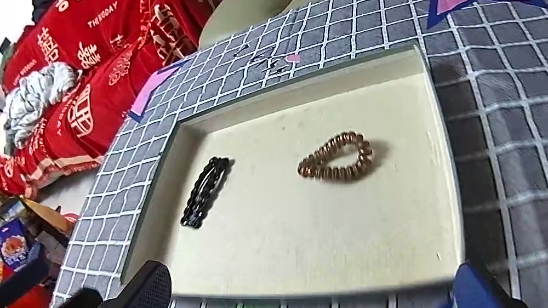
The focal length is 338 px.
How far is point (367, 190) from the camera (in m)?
0.252
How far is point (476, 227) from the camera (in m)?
0.200
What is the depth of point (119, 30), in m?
1.511
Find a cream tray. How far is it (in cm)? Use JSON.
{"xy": [440, 177], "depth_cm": 23.2}
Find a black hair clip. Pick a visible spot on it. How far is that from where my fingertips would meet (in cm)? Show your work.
Where the fingertips would meet: at (314, 261), depth ≈ 12.9 cm
Black hair clip: at (206, 192), depth ≈ 32.2 cm
Ahead = object depth − fingertip depth = 32.2 − 12.9 = 19.3 cm
Right of the fingertips ≈ -10.5 cm
Down from the fingertips ≈ -1.3 cm
Total distance = √(ahead² + right² + down²) = √(19.3² + (-10.5)² + (-1.3)²) = 22.0 cm
